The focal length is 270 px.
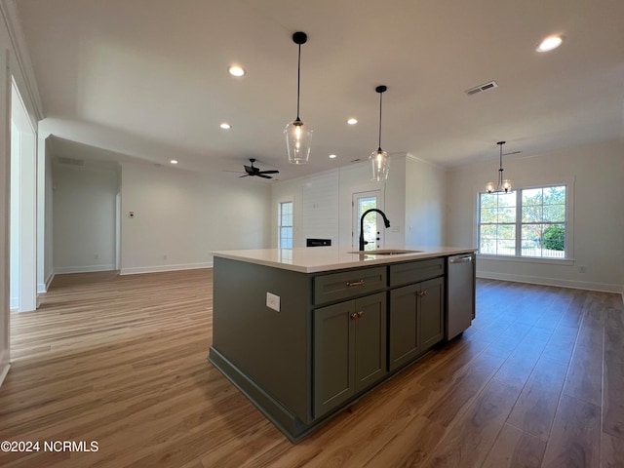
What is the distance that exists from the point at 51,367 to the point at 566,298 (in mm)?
6558

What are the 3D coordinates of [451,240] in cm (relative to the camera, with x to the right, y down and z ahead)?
(351, 16, 679)

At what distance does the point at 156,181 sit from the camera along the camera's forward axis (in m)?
7.01

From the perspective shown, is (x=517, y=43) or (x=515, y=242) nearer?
(x=517, y=43)

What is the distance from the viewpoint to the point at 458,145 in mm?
5012

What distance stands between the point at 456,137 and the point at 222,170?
5.54 meters

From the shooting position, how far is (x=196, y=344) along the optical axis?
2.62 meters

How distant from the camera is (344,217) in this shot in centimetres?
676

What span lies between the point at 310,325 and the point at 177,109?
11.6 ft

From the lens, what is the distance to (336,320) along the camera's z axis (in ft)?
5.02

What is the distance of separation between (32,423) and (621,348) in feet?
15.0

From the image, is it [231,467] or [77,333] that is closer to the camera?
[231,467]

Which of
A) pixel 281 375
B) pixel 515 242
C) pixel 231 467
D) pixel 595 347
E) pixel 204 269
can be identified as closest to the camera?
pixel 231 467

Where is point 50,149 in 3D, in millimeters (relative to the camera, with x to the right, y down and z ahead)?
(-5307, -1710, 5480)

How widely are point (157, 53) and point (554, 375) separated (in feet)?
13.9

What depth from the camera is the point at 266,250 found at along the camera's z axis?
2.42 meters

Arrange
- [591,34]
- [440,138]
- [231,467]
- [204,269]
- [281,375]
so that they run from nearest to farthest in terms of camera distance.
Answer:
[231,467], [281,375], [591,34], [440,138], [204,269]

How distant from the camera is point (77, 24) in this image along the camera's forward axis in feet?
6.93

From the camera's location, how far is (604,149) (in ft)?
16.0

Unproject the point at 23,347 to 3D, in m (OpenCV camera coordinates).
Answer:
(-2.66, 1.05, 2.49)

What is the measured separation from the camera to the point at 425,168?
6109 millimetres

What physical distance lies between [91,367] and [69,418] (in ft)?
2.26

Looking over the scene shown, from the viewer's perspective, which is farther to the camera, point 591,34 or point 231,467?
point 591,34
